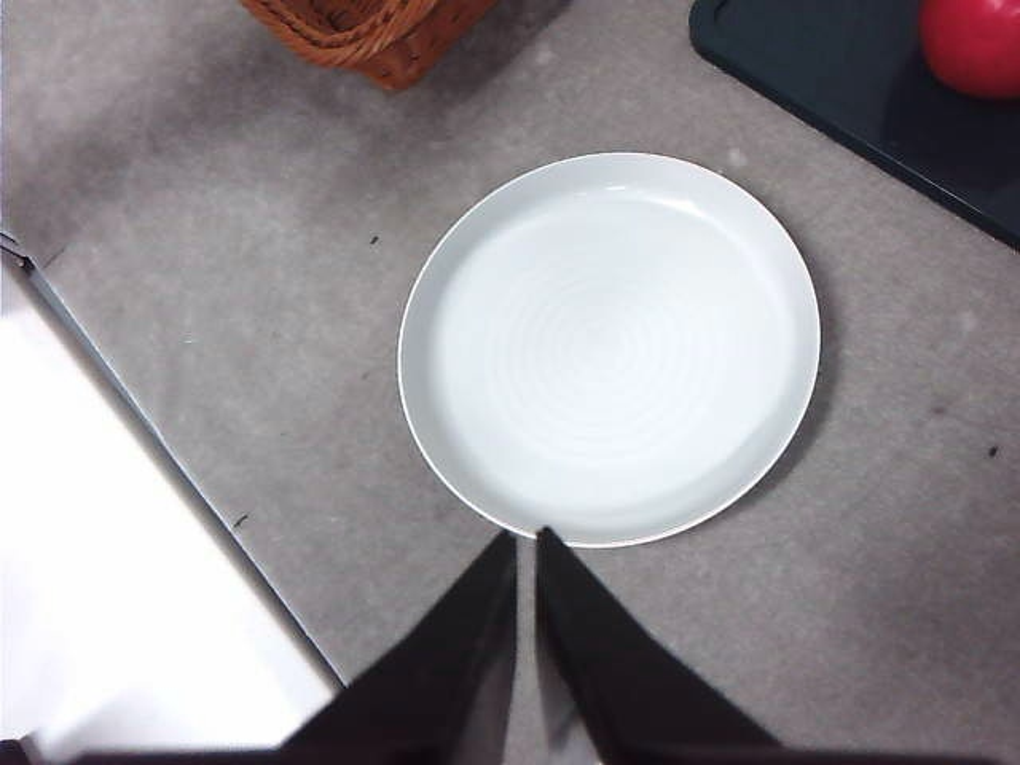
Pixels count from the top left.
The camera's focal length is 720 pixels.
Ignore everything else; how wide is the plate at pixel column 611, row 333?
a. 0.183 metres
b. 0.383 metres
a

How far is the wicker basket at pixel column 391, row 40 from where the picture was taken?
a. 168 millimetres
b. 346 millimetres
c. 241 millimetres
b

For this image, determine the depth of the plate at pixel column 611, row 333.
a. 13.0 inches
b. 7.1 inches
a

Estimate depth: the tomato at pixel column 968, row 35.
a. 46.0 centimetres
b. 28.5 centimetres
b

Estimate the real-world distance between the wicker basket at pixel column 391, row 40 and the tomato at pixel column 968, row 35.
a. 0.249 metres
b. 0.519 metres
a

